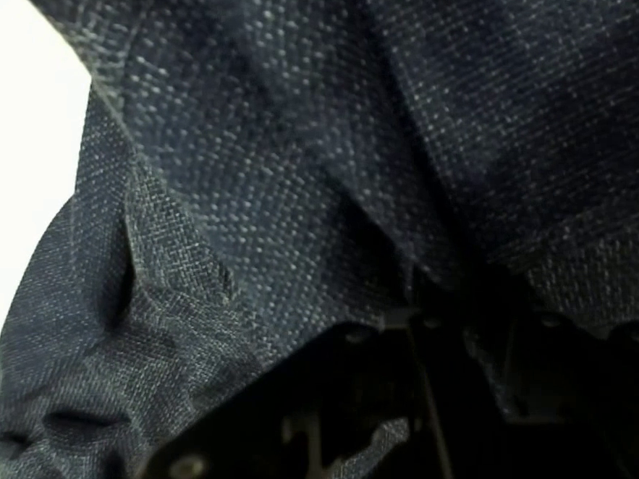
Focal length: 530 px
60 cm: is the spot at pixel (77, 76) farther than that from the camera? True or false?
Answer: false
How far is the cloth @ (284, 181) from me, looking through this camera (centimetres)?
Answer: roughly 15.0 cm
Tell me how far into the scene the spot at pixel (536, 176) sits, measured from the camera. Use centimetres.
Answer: roughly 16.1 cm
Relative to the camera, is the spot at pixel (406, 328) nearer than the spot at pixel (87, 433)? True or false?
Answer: true
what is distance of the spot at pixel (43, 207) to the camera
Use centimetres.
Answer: roughly 35.0 cm
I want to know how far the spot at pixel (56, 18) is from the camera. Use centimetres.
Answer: roughly 13.9 cm
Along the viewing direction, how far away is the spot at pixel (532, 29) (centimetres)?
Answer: roughly 15.4 cm
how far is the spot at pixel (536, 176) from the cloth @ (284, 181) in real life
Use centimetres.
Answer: roughly 7.9 cm
